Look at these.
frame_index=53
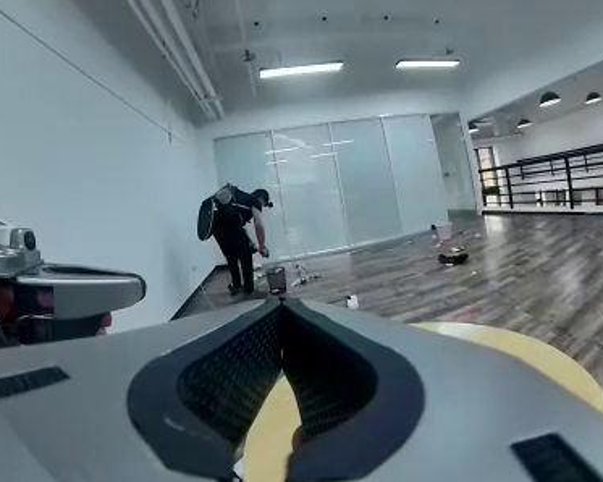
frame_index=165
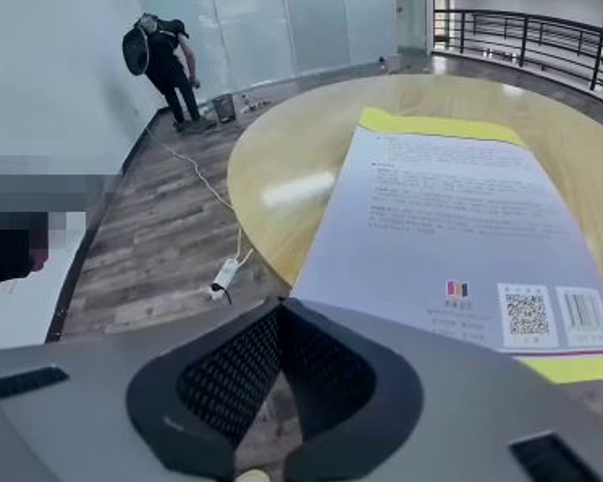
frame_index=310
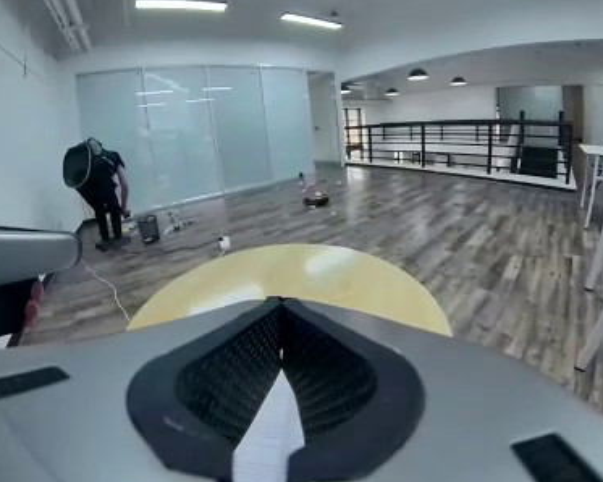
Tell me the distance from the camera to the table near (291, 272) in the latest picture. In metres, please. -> I'd estimate 0.60 m.
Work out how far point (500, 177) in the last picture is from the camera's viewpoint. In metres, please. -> Depth: 3.40 m.
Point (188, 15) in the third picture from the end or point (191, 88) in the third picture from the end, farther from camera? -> My answer is point (191, 88) in the third picture from the end.
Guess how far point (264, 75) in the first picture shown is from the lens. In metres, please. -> Depth: 2.77 m.
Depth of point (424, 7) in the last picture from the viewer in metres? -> About 2.82 m.
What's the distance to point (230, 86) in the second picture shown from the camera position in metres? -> It's roughly 3.30 m from the lens.
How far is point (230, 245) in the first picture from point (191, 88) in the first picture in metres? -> I'd say 2.10 m.
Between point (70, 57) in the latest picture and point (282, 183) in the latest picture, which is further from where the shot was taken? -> Point (282, 183) in the latest picture, it's more distant.
